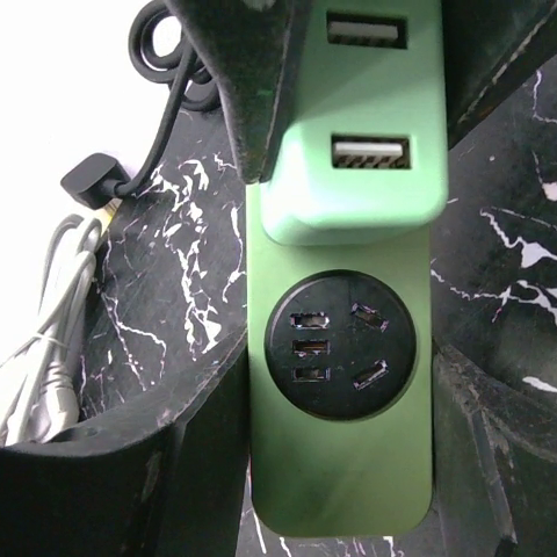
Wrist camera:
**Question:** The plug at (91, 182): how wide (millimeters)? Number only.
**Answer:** 37

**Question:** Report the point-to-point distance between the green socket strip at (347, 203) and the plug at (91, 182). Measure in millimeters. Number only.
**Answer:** 294

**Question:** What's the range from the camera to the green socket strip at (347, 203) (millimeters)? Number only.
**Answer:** 81

